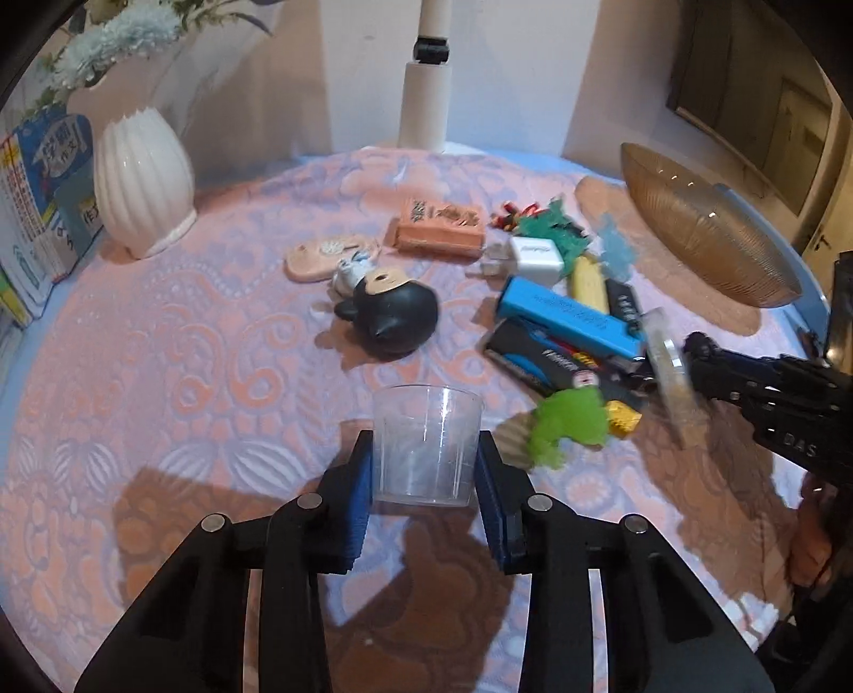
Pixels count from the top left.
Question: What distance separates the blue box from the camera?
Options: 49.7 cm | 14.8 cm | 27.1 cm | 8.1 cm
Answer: 14.8 cm

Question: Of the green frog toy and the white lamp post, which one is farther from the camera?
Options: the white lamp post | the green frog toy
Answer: the white lamp post

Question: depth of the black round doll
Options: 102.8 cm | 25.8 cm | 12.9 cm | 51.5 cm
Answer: 12.9 cm

